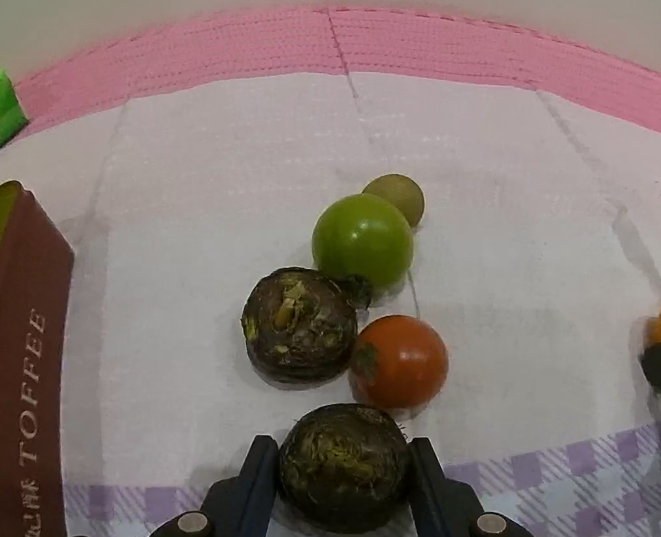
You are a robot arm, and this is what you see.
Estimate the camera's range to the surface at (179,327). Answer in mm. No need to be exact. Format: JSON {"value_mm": 142}
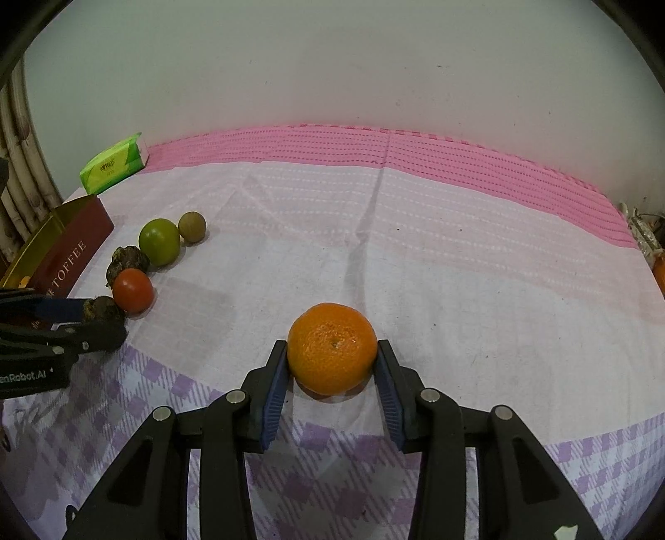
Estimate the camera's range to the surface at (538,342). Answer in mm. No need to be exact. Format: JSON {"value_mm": 120}
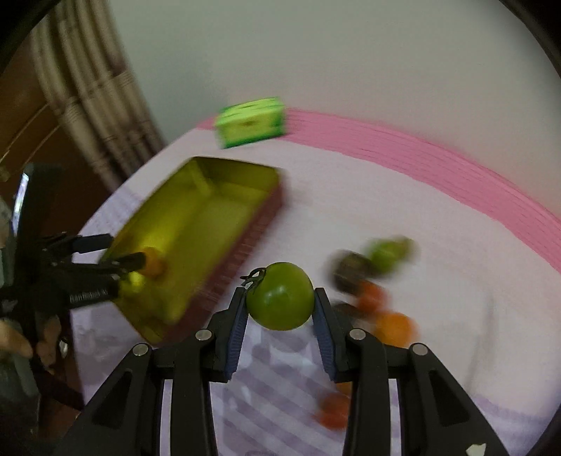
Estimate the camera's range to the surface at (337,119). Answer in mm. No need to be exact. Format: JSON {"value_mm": 407}
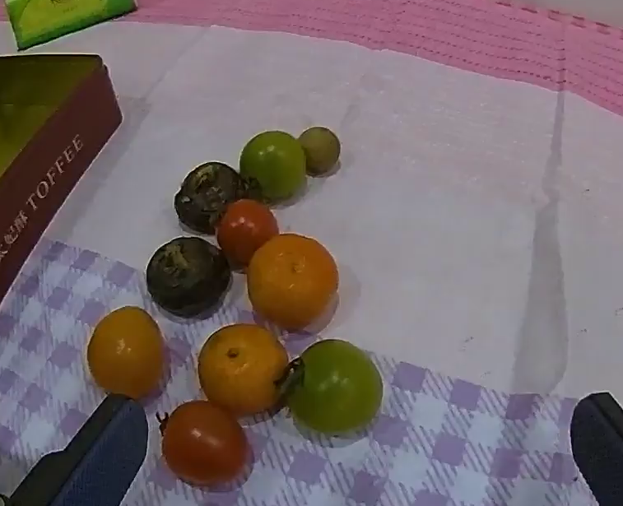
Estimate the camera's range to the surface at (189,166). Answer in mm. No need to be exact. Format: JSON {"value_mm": 299}
